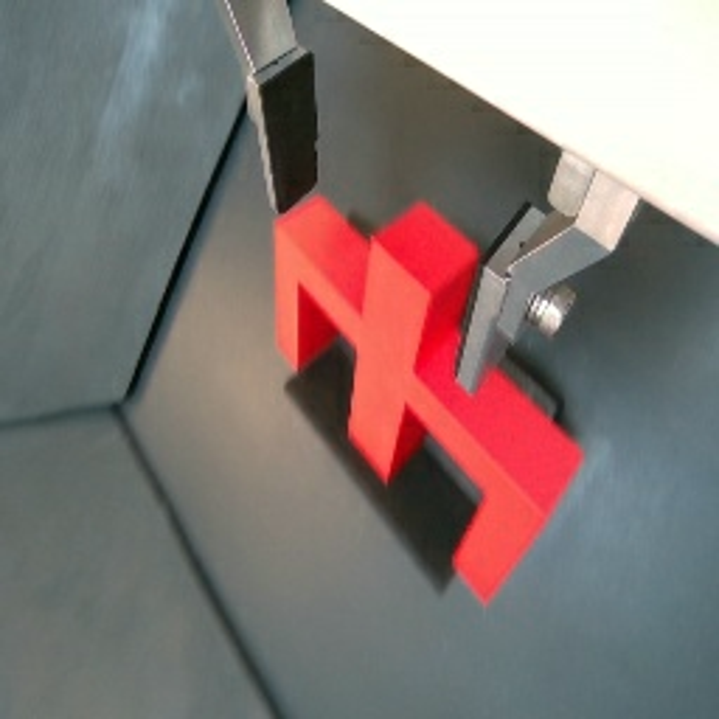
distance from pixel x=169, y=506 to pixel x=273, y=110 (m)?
0.288 metres
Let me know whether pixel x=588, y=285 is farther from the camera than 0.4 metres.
No
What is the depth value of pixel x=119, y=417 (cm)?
39.3 centimetres
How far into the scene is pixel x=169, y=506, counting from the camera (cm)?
35.4 centimetres
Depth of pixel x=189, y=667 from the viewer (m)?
0.297 metres
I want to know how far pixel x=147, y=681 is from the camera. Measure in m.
0.291 metres
